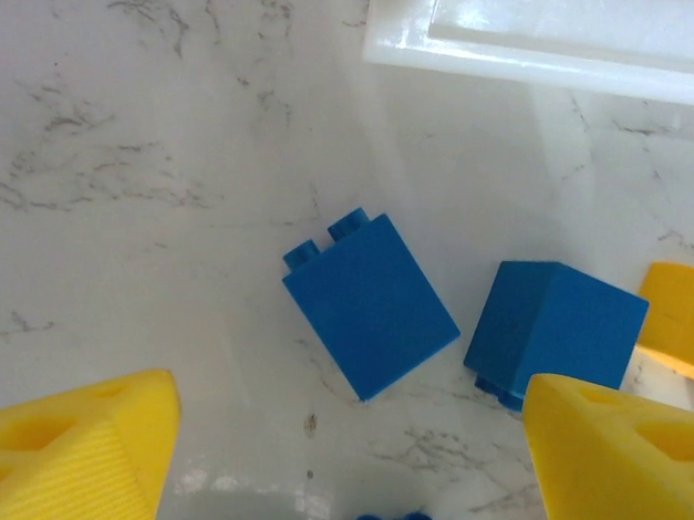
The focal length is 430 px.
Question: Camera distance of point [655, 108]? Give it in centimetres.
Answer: ~15.7 cm

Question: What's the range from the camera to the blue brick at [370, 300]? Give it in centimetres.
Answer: ~11.2 cm

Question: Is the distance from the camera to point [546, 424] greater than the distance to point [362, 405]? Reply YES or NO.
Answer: NO

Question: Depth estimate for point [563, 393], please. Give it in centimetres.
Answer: ~8.0 cm

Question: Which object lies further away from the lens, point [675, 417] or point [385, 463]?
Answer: point [385, 463]

